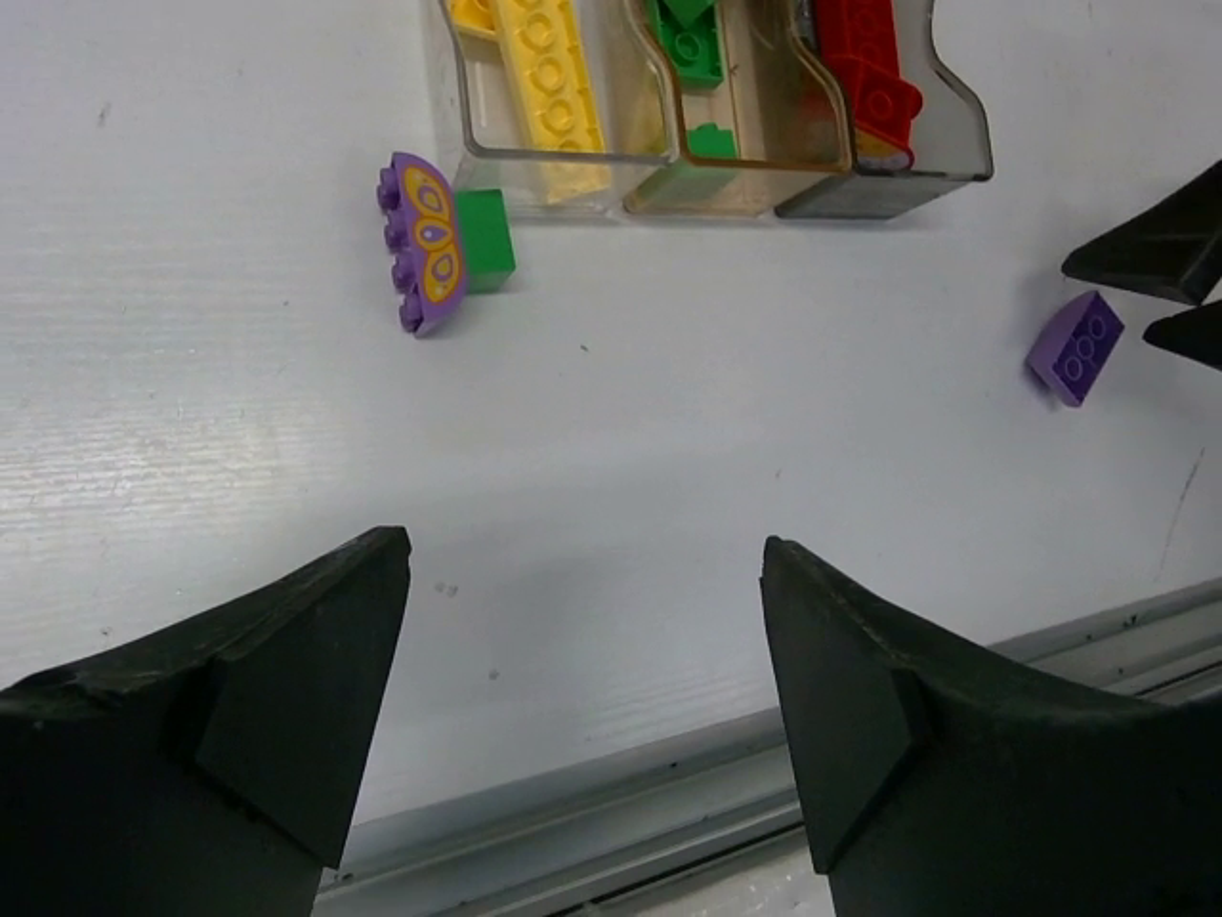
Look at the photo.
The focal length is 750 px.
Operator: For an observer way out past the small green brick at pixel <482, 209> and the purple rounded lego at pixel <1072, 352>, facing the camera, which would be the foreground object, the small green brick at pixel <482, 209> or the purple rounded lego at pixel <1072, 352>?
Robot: the purple rounded lego
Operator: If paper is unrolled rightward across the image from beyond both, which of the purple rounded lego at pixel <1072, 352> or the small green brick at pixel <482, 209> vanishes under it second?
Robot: the purple rounded lego
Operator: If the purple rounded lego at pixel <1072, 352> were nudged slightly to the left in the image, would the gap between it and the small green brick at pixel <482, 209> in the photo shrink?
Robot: yes
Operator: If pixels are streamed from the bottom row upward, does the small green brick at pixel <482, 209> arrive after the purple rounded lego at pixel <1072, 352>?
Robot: yes
